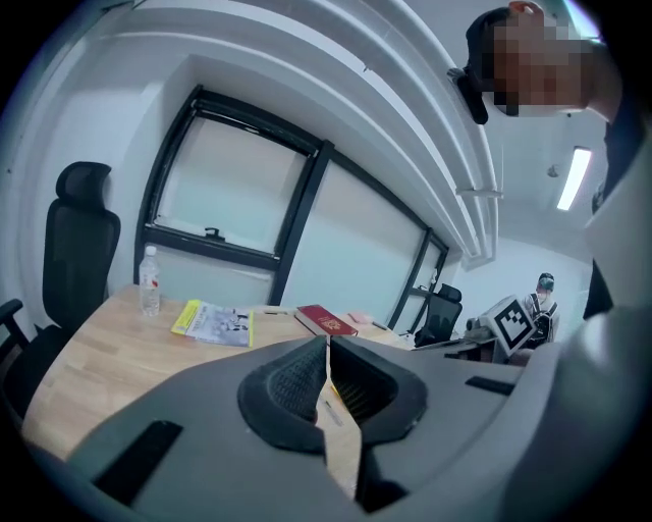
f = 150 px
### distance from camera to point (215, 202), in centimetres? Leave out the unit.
77.0

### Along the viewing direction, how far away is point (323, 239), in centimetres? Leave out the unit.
119.2

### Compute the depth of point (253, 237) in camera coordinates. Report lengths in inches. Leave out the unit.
37.0

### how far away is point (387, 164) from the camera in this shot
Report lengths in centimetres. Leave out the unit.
94.9

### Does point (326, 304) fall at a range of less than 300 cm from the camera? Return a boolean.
True

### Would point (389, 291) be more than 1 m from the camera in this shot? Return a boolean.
True

